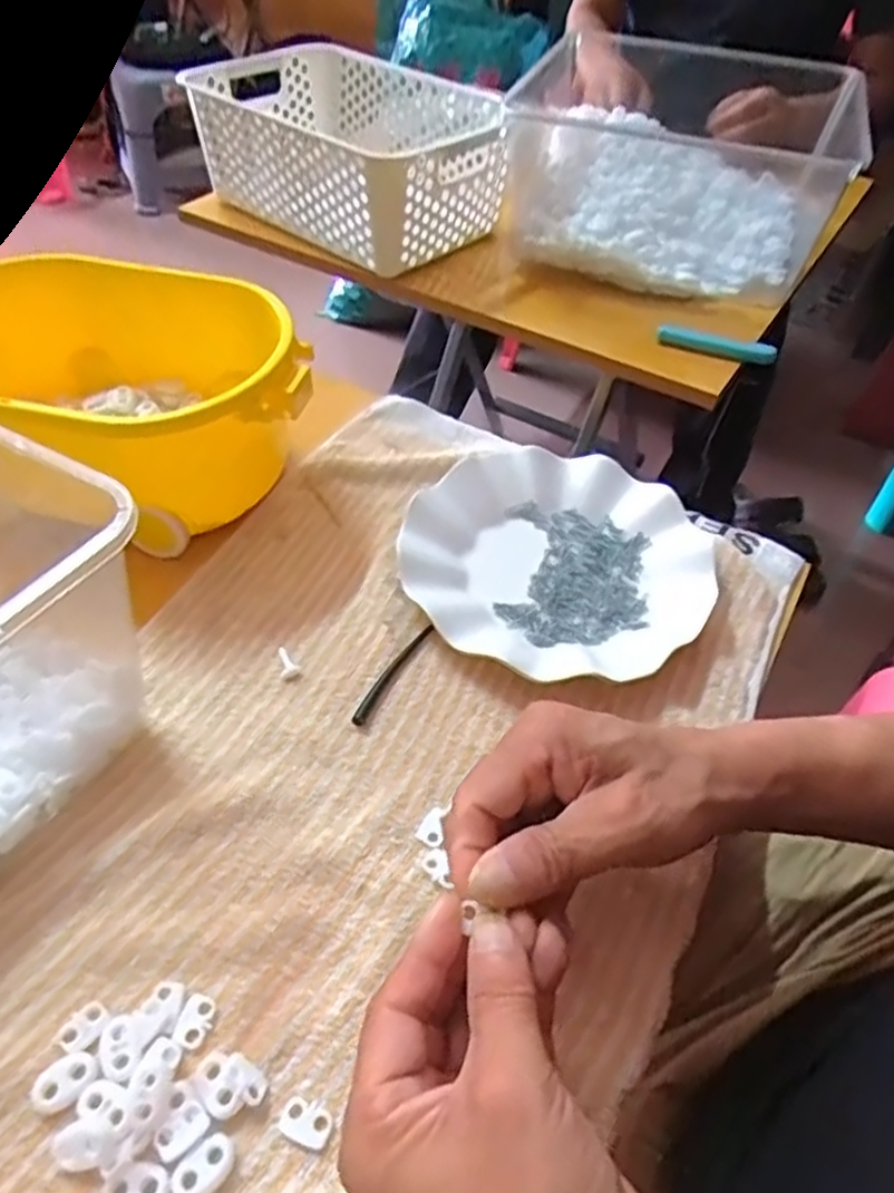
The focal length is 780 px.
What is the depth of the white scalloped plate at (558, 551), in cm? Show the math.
Edges: (396, 565), (715, 565)
Physical span ~ 19.0 cm
Apparent span = 715 - 396 = 319 px
Distance = focal length * physical span / apparent span = 780 * 19.0 / 319 = 46.5 cm
